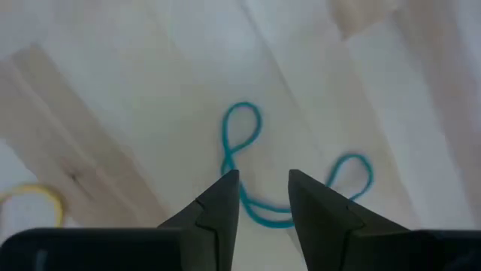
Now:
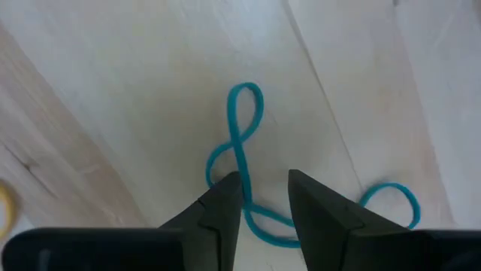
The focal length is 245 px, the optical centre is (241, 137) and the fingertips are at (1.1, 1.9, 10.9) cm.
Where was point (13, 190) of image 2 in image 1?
[61, 195]
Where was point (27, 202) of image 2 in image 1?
[72, 206]
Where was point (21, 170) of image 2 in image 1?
[68, 179]
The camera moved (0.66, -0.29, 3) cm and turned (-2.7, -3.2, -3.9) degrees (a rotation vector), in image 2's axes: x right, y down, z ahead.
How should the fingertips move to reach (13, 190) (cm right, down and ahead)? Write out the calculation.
Same point in image 1: (61, 195)
Lens distortion: small
Without the rotation = (61, 195) rotated by (2.7, 3.2, 3.9) degrees = (80, 170)
Parallax in x = 80 - 13 = 67 px
Pixels from centre = 80 - 241 = -161 px
Depth = (focal length * move right - pixels from centre * move ahead) / parallax = (245 * 0.66 - (-161) * 3) / 67 = (161.7 - (-483)) / 67 = 644.7 / 67 = 9.6 cm
Right of the camera = (x - centre x) * depth / focal length = (13 - 241) * 9.6 / 245 = -8.9 cm
Down from the camera = (y - centre y) * depth / focal length = (190 - 137) * 9.6 / 245 = 2.1 cm
From the fingertips = (right, down, depth) - fingertips = (-8.9, 2.1, 9.6) - (1.1, 1.9, 10.9) = (-10.0, 0.2, -1.3) cm
Between the fingers? no
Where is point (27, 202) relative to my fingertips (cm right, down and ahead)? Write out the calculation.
Same point in image 1: (72, 206)
Lens distortion: small
Without the rotation = (72, 206) rotated by (2.7, 3.2, 3.9) degrees = (89, 181)
Parallax in x = 89 - 27 = 62 px
Pixels from centre = 89 - 241 = -152 px
Depth = (focal length * move right - pixels from centre * move ahead) / parallax = (245 * 0.66 - (-152) * 3) / 62 = (161.7 - (-456)) / 62 = 617.7 / 62 = 10.0 cm
Right of the camera ~ -8.9 cm
Down from the camera ~ 2.7 cm
From the fingertips = (right, down, depth) - fingertips = (-8.9, 2.7, 10.0) - (1.1, 1.9, 10.9) = (-10.0, 0.8, -0.9) cm
Between the fingers? no
